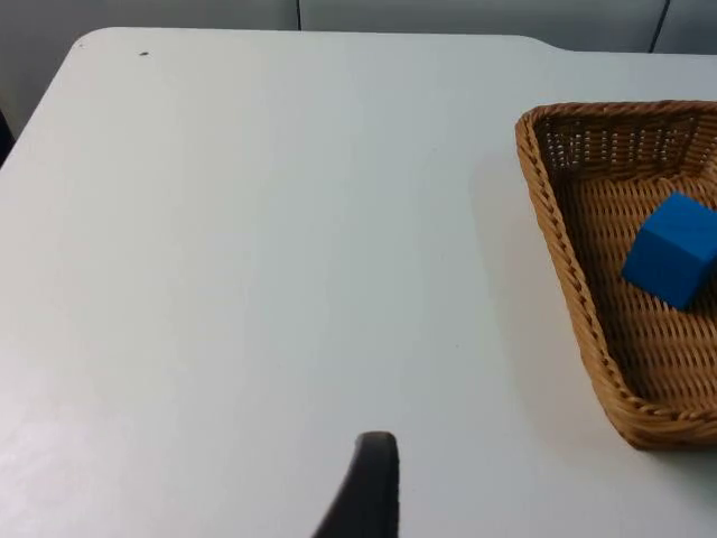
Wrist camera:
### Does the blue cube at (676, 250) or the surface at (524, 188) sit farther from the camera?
the surface at (524, 188)

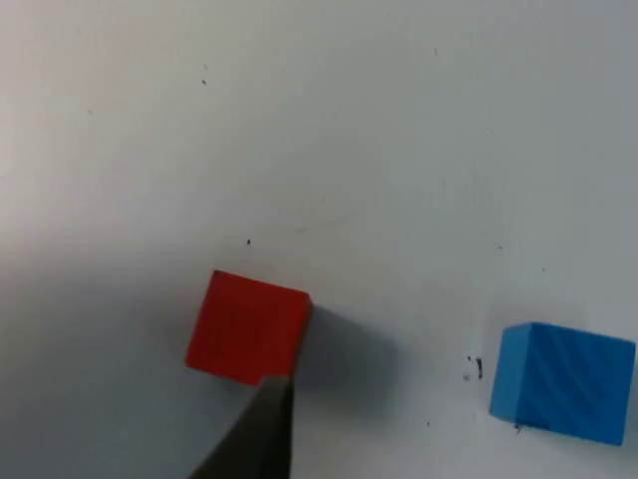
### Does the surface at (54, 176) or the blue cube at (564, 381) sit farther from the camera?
the surface at (54, 176)

